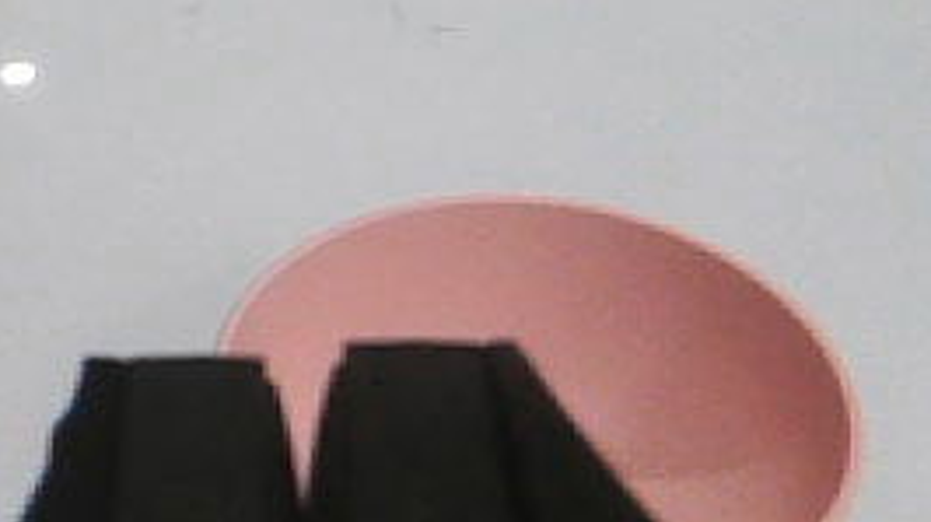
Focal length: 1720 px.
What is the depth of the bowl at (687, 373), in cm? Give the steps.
Physical size ~ 13.3 cm
Edge pixels: (263, 278), (856, 467)
Apparent size = sqrt((856 - 263)**2 + (467 - 278)**2) = 622 px
Distance from the camera = focal length * physical size / apparent size = 1720 * 13.3 / 622 = 36.8 cm
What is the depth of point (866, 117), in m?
0.57
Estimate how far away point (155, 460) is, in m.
0.10
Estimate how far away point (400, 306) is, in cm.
42.3
